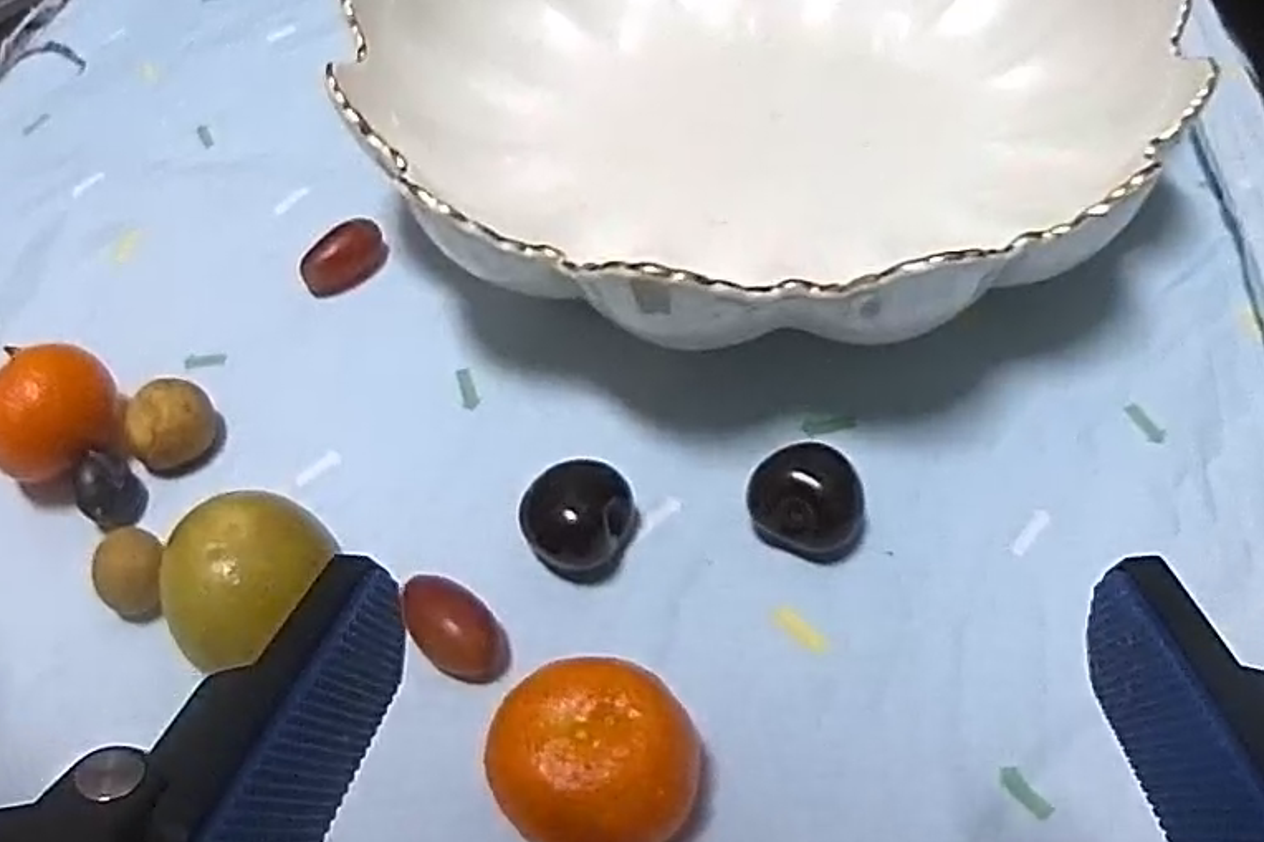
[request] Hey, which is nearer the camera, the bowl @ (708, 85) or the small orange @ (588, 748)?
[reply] the small orange
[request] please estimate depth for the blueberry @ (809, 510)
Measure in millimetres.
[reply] 233mm
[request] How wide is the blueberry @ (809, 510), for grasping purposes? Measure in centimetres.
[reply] 2.8cm
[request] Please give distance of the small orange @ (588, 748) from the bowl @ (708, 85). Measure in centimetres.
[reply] 25.4cm
